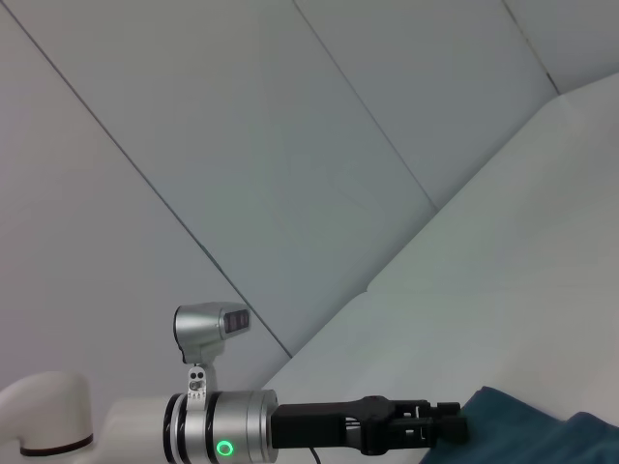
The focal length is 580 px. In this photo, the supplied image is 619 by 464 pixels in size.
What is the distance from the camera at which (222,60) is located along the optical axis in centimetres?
91.1

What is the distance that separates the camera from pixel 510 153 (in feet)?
3.51

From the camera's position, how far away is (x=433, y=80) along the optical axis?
1078 mm

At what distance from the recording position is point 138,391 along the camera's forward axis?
84.5cm

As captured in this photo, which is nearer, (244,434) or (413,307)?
(244,434)

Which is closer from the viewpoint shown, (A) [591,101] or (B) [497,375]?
(B) [497,375]

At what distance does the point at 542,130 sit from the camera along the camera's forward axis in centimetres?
106.4

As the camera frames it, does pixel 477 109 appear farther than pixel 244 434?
Yes

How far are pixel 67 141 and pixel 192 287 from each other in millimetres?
270

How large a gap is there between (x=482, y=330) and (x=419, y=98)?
56.2cm

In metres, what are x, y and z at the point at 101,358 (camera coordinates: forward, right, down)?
(0.825, -0.299, 0.173)

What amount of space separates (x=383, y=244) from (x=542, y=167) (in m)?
0.28

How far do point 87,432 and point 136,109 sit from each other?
516 millimetres

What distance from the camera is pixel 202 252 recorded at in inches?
35.11

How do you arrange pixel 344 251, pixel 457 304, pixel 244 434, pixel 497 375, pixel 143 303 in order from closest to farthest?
pixel 244 434, pixel 497 375, pixel 457 304, pixel 143 303, pixel 344 251

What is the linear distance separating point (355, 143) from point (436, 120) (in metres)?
0.18

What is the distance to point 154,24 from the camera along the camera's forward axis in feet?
2.85

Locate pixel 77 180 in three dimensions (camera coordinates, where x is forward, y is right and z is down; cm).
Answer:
(82.0, -32.9, -7.5)

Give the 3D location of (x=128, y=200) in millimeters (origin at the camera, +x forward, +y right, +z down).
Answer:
(847, -269, -49)

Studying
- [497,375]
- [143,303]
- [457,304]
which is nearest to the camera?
[497,375]

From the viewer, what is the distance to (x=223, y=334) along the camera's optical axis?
0.49 metres

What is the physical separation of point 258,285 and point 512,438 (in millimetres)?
534

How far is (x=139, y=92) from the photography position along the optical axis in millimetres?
858
